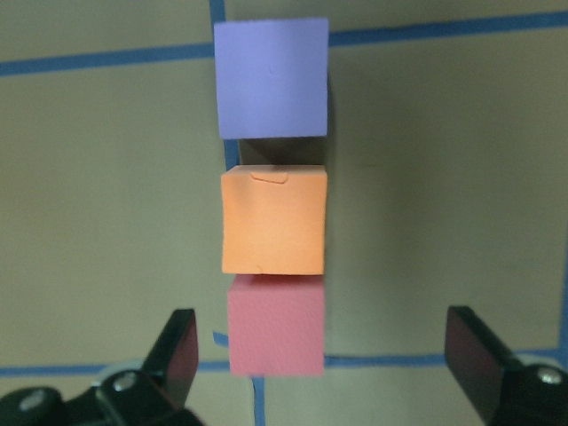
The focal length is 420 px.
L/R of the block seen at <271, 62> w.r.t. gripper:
left
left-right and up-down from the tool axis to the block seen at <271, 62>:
left: 2.4 cm / up: 10.3 cm
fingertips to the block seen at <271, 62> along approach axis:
8.2 cm
